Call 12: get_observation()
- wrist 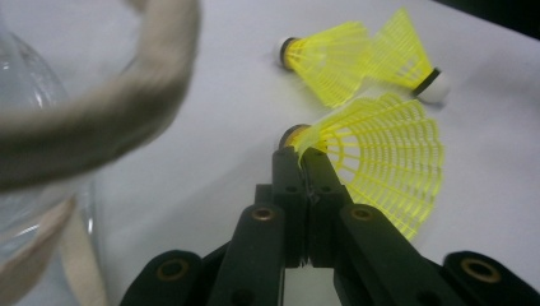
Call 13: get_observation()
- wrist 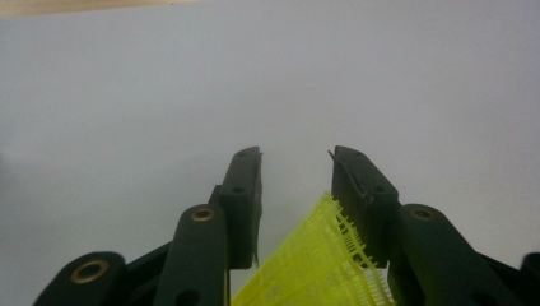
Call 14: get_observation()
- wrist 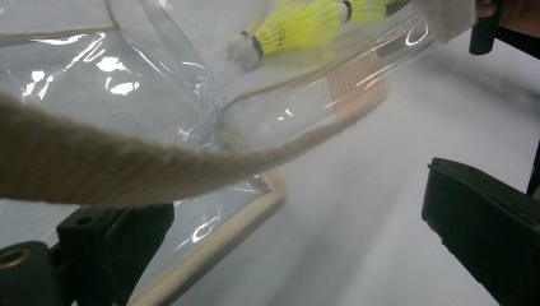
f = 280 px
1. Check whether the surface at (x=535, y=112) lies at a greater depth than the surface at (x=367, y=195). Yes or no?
Yes.
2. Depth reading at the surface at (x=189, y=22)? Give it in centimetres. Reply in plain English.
The surface at (x=189, y=22) sits about 30.4 centimeters away.
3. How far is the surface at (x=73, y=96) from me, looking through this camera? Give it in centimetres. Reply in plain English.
Depth: 20.0 centimeters.
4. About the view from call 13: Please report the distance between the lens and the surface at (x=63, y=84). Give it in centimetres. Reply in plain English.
Roughly 16.9 centimeters.
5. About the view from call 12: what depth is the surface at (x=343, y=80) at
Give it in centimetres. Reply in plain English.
Roughly 24.1 centimeters from the viewpoint.
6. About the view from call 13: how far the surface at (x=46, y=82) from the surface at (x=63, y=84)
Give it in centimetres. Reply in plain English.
My estimate is 1.0 centimeters.
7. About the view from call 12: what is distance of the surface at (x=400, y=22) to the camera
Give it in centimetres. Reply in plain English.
22.1 centimeters from the camera.
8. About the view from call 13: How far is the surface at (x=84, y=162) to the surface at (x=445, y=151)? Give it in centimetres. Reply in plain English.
Just about 21.1 centimeters.
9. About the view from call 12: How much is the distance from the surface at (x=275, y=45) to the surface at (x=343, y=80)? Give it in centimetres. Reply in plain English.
My estimate is 6.8 centimeters.
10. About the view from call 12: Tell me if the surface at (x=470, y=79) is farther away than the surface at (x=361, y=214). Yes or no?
Yes.
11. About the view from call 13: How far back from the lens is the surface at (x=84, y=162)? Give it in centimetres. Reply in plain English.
Approximately 14.3 centimeters.
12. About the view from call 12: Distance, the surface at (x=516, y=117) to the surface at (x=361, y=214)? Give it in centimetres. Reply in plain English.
They're about 26.9 centimeters apart.
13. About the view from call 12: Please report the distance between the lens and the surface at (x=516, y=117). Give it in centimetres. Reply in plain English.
I'd estimate 24.7 centimeters.
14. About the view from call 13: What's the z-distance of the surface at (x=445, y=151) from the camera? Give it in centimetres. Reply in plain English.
Estimated at 17.5 centimeters.
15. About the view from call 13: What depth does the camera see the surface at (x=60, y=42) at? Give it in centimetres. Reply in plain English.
Estimated at 18.9 centimeters.
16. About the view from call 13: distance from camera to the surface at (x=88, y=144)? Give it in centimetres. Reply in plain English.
Close to 14.9 centimeters.
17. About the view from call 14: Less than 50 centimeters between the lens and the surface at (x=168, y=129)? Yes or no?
Yes.
